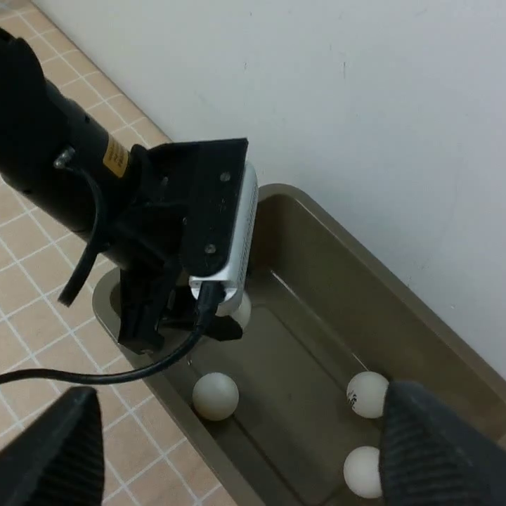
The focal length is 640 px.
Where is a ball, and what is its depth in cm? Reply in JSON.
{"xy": [213, 396], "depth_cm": 53.9}
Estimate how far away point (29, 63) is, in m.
0.289
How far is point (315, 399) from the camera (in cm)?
58.1
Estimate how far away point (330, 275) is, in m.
0.595
